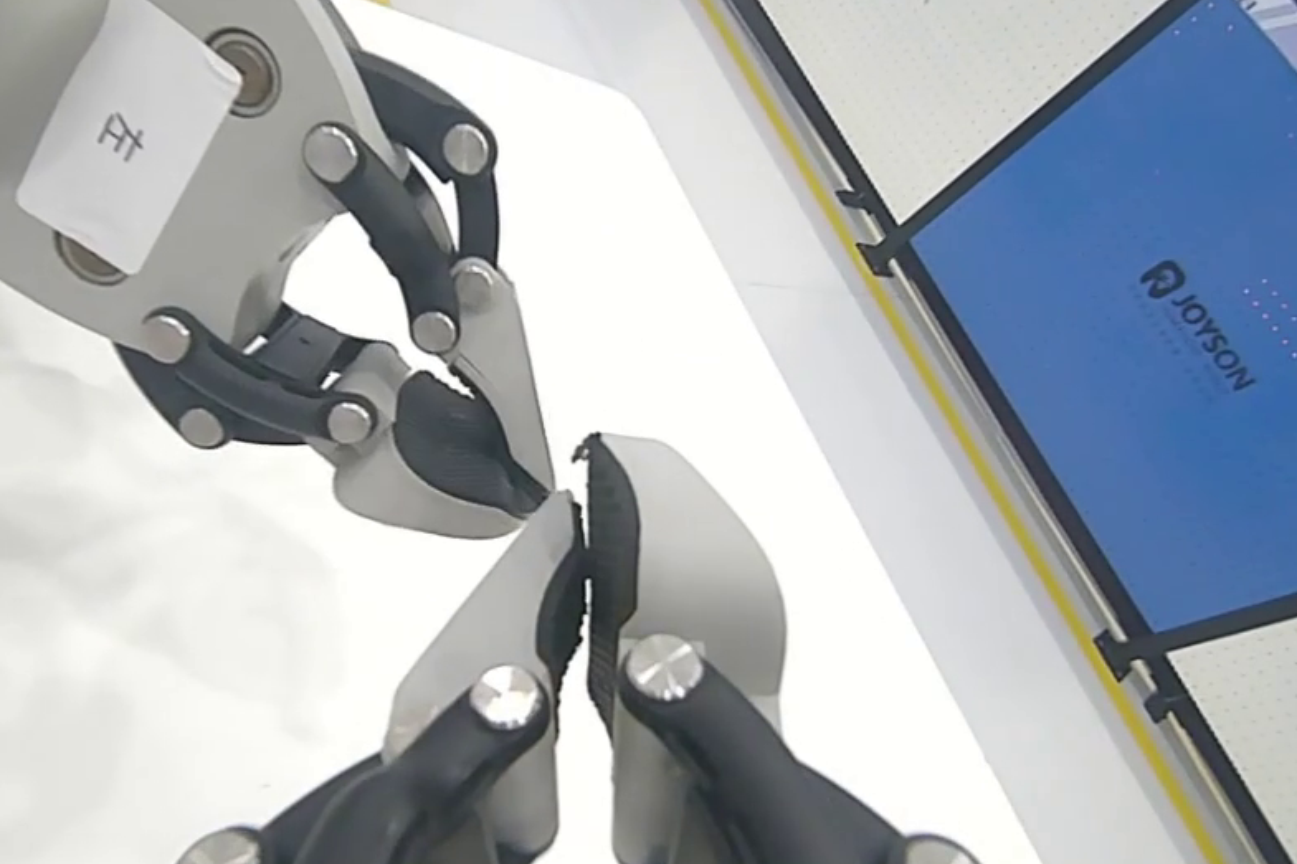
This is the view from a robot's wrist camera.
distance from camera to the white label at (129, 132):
12 cm.
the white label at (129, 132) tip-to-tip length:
4 cm.
